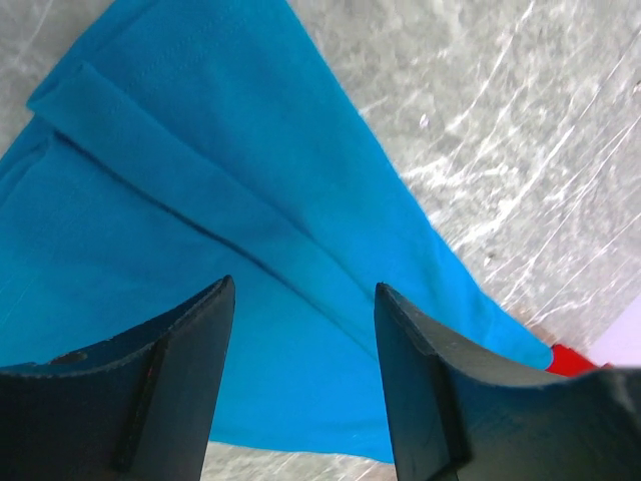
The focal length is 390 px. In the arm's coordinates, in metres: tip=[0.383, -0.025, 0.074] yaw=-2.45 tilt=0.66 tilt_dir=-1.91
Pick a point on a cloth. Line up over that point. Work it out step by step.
Cloth: pixel (201, 230)
Going straight down, the gripper lands at: (241, 226)
Error right in the picture ≈ -0.019 m
Error up in the picture ≈ 0.003 m
Picture right, in the arm's axes = (cos(yaw), sin(yaw)) = (cos(-2.45), sin(-2.45)) = (-0.770, -0.638)
Picture up, in the arm's axes = (-sin(yaw), cos(yaw)) = (0.638, -0.770)
Move = error right × picture right + error up × picture up = -0.019 × (-0.770, -0.638) + 0.003 × (0.638, -0.770) = (0.017, 0.010) m
Target = tip + move = (0.383, -0.025) + (0.017, 0.010) = (0.400, -0.015) m
Length of the move = √(0.017² + 0.010²) = 0.01972 m
Already lined up (within 0.02 m)? 0.01972 < 0.02, so yes
